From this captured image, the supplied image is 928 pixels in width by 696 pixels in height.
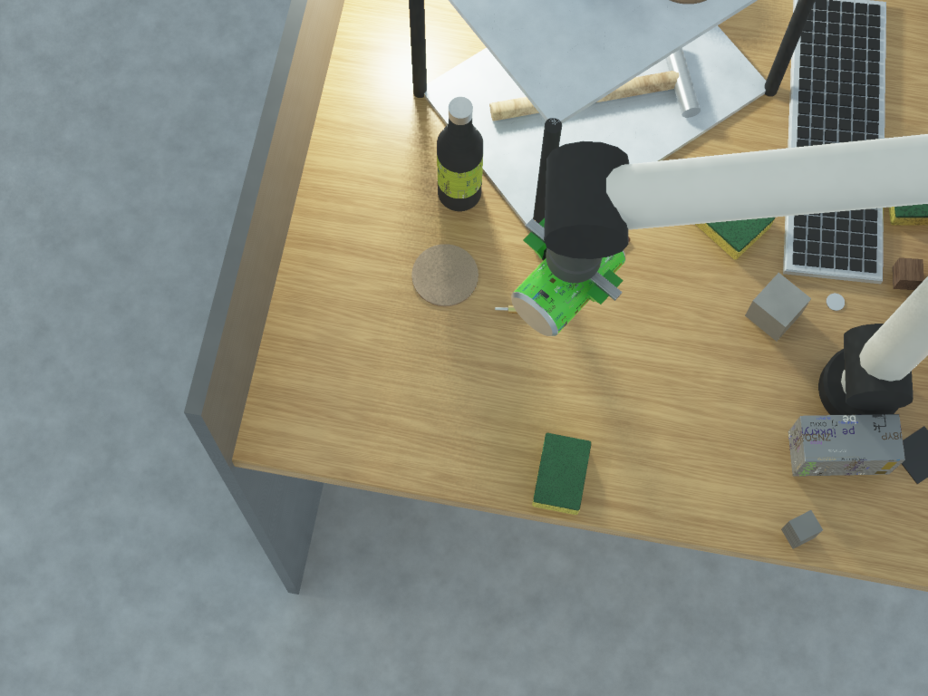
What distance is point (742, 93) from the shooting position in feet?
6.635

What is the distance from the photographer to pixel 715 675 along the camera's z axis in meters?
2.635

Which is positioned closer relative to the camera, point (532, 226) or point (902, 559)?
point (532, 226)

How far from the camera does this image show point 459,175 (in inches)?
73.45

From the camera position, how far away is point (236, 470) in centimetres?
189.2

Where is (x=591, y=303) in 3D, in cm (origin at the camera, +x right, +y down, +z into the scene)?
(16.9, -5.9, 192.4)

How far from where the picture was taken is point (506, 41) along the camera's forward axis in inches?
66.46

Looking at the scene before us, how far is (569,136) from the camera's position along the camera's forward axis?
199.7 centimetres

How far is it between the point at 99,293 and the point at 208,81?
516 mm

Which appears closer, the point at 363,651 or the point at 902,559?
the point at 902,559

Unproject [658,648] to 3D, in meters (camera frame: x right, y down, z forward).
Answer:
(0.355, 0.549, 2.651)

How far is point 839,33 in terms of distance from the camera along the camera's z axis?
2051 millimetres

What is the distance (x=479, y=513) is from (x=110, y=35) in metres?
1.295

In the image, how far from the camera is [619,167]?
1371mm

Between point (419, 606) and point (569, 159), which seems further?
point (419, 606)

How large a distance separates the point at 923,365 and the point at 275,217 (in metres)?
0.863

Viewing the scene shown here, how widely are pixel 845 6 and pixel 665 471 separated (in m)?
0.736
